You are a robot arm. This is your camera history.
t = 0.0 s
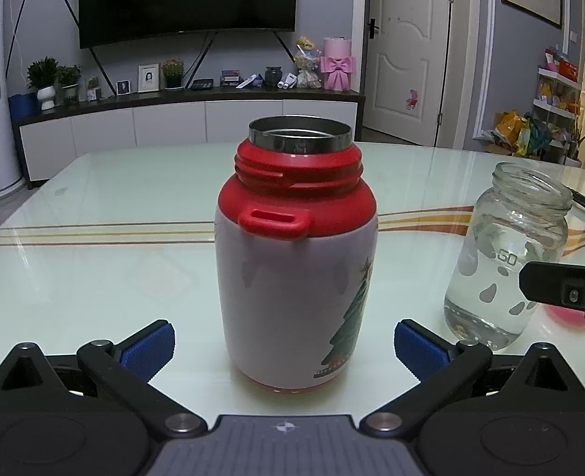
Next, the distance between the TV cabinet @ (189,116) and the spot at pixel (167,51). They're about 0.48 meters apart.
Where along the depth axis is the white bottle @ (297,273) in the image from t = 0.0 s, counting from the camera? Its depth is about 0.13 meters.
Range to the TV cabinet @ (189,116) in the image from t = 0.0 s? Approximately 1.48 meters.
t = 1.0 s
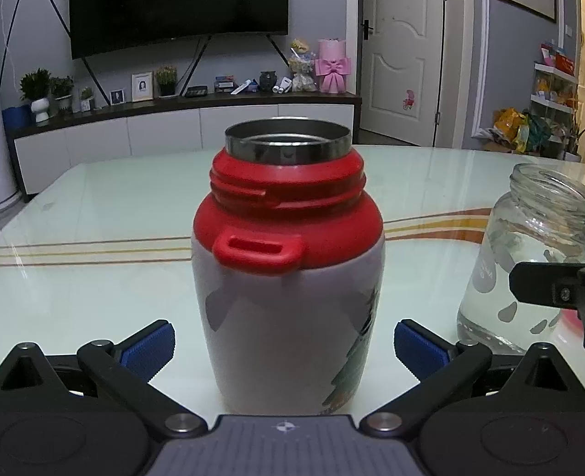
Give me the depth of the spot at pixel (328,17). Maybe 1.55 meters.
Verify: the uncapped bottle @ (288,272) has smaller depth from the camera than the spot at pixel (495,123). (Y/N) Y.
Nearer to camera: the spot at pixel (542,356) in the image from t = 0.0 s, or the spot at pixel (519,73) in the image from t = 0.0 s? The spot at pixel (542,356) in the image from t = 0.0 s, it seems.
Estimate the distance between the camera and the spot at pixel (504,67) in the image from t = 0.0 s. 1.70 meters, roughly.
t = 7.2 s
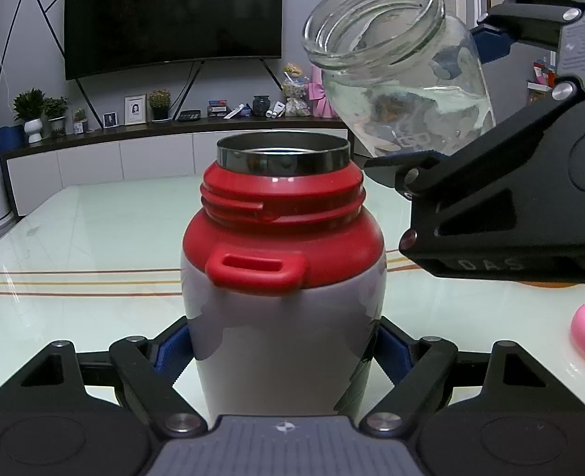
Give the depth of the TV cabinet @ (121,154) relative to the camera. Close to 1.43 meters.
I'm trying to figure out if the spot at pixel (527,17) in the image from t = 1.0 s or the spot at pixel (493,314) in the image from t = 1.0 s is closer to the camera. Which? It looks like the spot at pixel (493,314) in the image from t = 1.0 s is nearer.
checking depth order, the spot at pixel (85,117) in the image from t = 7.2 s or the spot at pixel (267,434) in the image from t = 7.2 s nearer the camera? That's the spot at pixel (267,434) in the image from t = 7.2 s.
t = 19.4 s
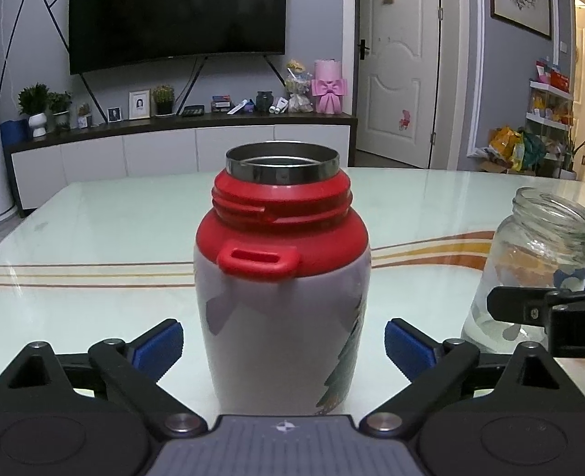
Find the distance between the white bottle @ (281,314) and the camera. Approximately 0.11 meters.
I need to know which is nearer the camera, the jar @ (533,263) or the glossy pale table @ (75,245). The nearer one is the jar.
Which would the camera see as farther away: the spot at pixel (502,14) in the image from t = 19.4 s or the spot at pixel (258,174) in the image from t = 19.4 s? The spot at pixel (502,14) in the image from t = 19.4 s is further away.
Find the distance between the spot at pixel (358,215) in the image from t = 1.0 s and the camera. 0.11 meters or so.
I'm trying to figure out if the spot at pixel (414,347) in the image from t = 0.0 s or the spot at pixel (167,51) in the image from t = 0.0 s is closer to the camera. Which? The spot at pixel (414,347) in the image from t = 0.0 s is nearer.
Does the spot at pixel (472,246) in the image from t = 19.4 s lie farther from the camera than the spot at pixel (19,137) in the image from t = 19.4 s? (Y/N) N.
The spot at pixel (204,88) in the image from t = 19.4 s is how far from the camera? That's 1.67 meters.
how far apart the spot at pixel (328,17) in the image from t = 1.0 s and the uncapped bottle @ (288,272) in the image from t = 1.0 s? The distance is about 1.88 meters.
